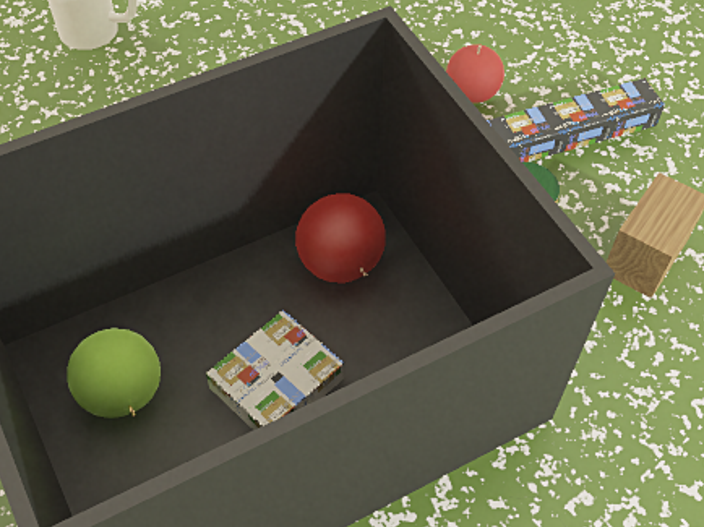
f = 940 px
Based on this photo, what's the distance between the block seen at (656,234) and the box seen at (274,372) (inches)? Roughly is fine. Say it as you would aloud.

fourteen inches

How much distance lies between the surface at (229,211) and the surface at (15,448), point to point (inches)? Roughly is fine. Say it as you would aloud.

thirteen inches

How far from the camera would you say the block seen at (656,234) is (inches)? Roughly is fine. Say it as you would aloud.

thirty-three inches

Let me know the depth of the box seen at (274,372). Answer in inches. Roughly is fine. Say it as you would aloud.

thirty-one inches

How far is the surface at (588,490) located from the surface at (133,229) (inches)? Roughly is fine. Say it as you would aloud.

seventeen inches

